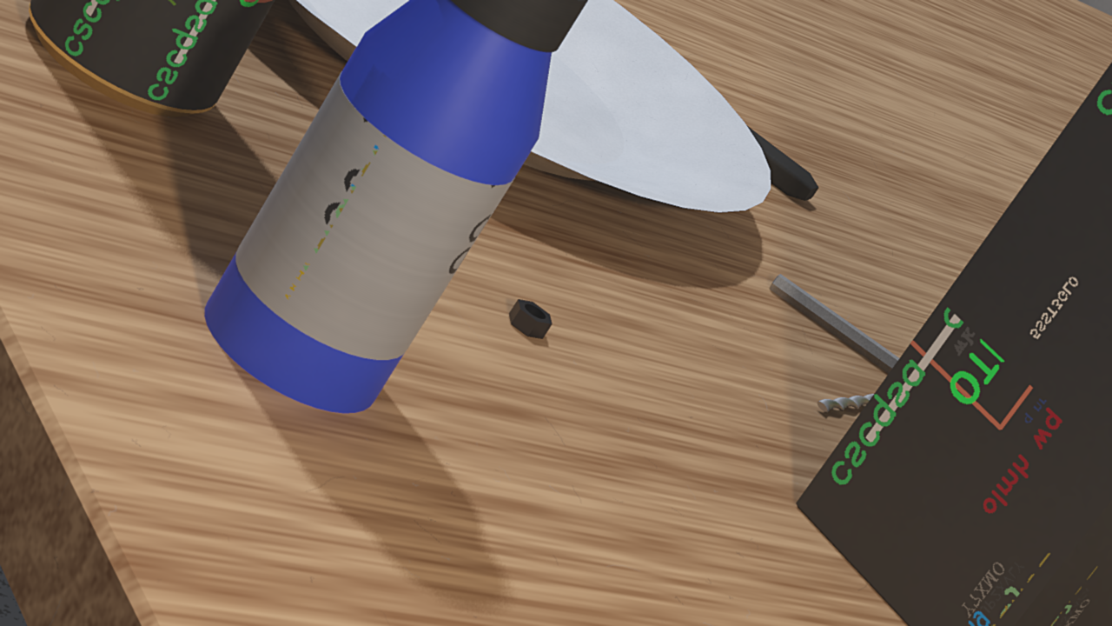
(1) Which has the larger distance to the camera, the spot at (399, 286) or the spot at (273, 17)?
Solution: spot at (273, 17)
(2) Checking: how far is the nut near (530, 319) from my camera right now? In metres, please. Leave out the unit.
Solution: 0.628
(3) Which object lies further away from the lens, the spot at (424, 140) or the spot at (950, 1)?
Solution: spot at (950, 1)
